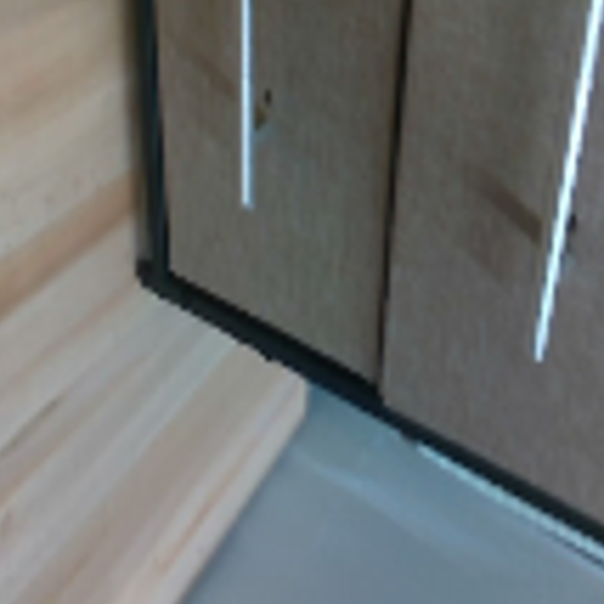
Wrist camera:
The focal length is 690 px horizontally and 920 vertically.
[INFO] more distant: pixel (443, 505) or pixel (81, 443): pixel (443, 505)
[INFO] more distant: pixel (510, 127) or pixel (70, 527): pixel (70, 527)
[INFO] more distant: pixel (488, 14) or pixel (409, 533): pixel (409, 533)
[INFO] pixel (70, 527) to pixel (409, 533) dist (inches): 17.6
